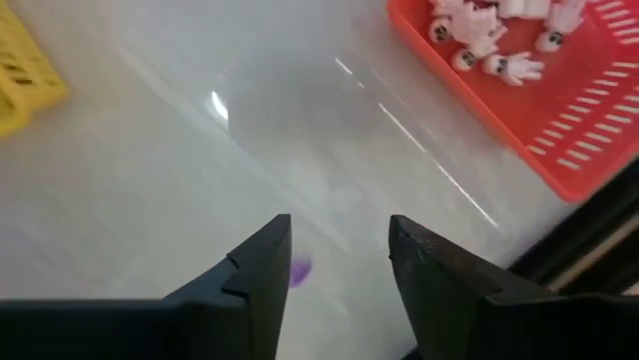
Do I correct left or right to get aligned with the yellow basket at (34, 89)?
left
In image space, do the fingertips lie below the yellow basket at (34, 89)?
yes
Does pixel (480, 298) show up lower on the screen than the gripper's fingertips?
yes
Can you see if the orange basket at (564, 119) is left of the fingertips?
no
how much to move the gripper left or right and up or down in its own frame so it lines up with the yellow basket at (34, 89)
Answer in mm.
left by 153, then up by 41
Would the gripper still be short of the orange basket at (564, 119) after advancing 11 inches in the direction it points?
no
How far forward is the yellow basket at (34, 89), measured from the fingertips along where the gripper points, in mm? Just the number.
71
